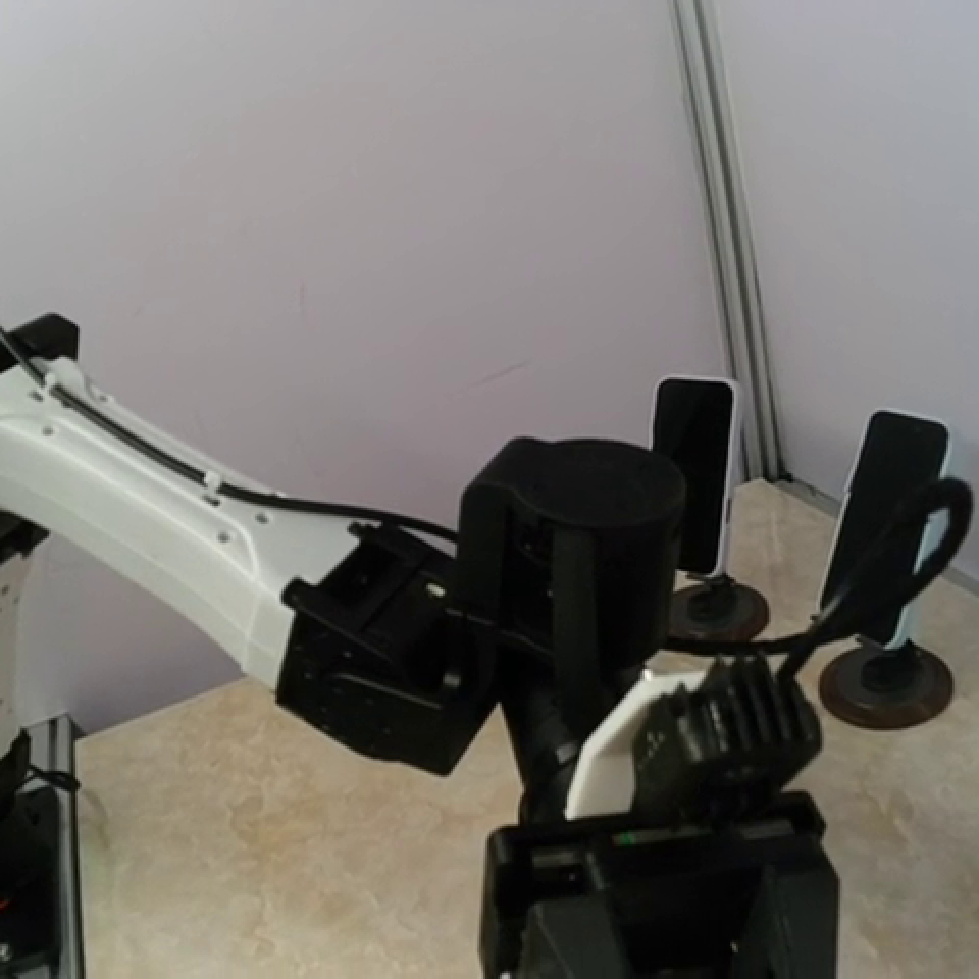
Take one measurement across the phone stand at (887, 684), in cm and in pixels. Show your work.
Real size ≈ 9.2 cm
Edge pixels: (820, 682), (953, 687)
Size in the image = √((953 − 820)² + (687 − 682)²) = 133 px
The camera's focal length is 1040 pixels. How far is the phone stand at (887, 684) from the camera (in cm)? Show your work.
Distance from the camera = focal length × real size ÷ size in the image = 1040 × 9.2 ÷ 133 = 71.9 cm
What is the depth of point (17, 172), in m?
0.757
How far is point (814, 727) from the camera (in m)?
0.225
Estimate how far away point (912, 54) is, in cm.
67.8
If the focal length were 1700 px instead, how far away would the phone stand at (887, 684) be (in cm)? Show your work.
Distance from the camera = focal length × real size ÷ size in the image = 1700 × 9.2 ÷ 133 = 117.6 cm
